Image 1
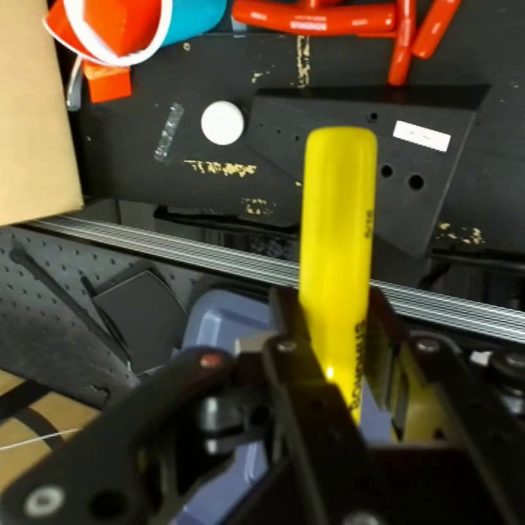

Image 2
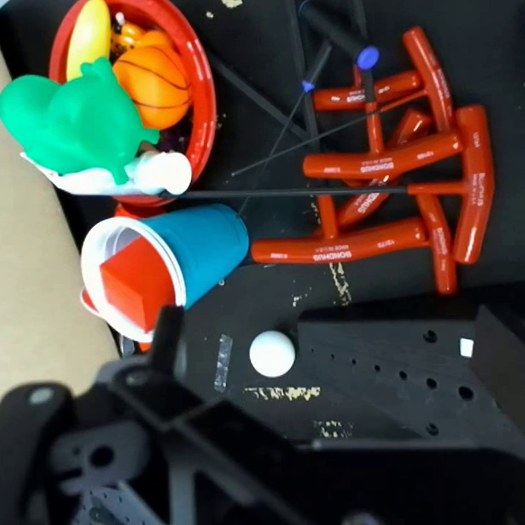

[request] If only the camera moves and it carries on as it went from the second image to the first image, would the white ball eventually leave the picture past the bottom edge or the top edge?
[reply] The top edge.
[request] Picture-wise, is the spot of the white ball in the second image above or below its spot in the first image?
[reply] Below.
